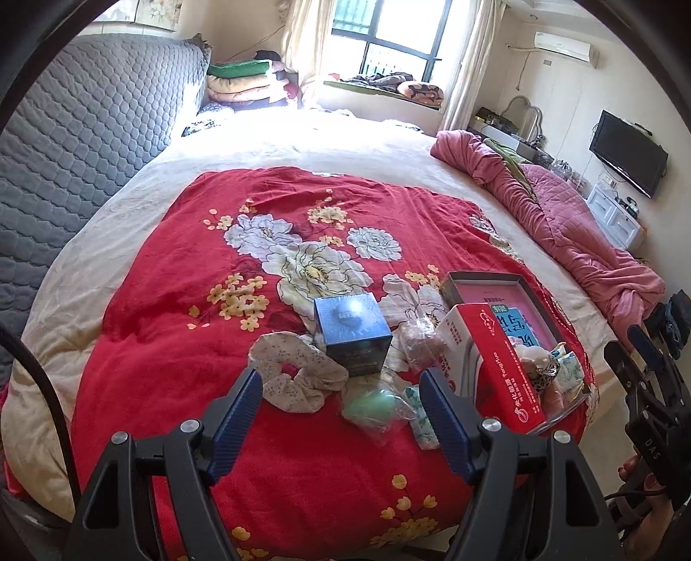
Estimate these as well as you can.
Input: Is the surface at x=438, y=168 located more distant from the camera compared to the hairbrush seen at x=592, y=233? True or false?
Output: hairbrush not found
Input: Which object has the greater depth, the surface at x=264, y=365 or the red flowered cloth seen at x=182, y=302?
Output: red flowered cloth seen at x=182, y=302
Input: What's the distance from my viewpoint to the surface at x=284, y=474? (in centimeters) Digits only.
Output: 21.7
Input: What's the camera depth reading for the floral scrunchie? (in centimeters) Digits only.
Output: 27.9
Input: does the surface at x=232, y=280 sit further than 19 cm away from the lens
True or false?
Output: true
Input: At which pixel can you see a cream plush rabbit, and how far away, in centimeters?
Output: no cream plush rabbit visible
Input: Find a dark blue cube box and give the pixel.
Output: x=352, y=330
